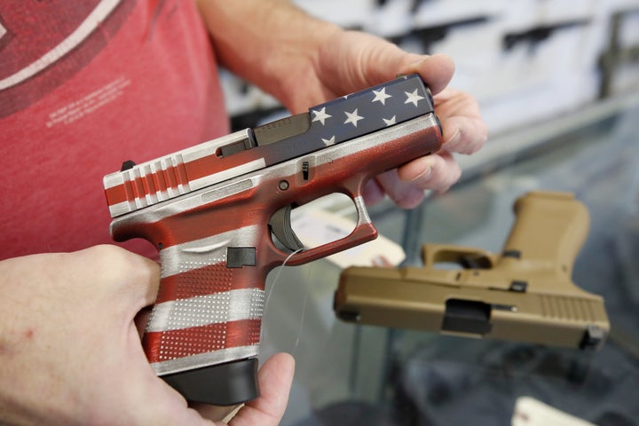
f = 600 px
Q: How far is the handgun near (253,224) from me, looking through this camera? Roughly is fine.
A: It's 27cm away.
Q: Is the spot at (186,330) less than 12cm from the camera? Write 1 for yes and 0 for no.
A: 0
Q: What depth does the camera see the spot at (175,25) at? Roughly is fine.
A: Somewhere near 33cm.
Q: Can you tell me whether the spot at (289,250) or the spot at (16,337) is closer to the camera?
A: The spot at (16,337) is closest.
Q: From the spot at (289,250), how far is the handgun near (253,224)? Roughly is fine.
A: 2cm
